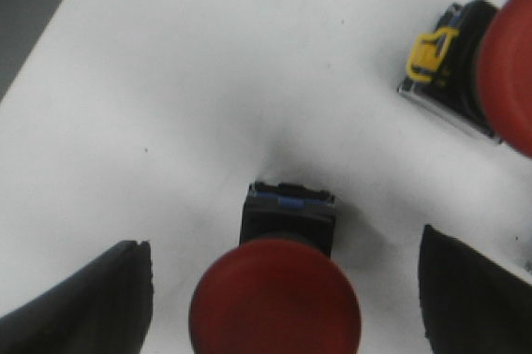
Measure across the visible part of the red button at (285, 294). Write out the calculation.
Actual span: about 3.6 cm
Edge pixels: (193, 294), (355, 294)
Span in the image = 355 - 193 = 162 px
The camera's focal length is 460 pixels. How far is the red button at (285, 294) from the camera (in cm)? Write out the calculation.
Distance from the camera = focal length * actual span / span in the image = 460 * 3.6 / 162 = 10.2 cm
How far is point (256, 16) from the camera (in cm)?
16.1
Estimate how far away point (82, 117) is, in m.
0.169
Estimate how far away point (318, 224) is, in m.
0.137
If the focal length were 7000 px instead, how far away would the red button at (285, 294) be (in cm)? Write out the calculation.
Distance from the camera = focal length * actual span / span in the image = 7000 * 3.6 / 162 = 155.6 cm
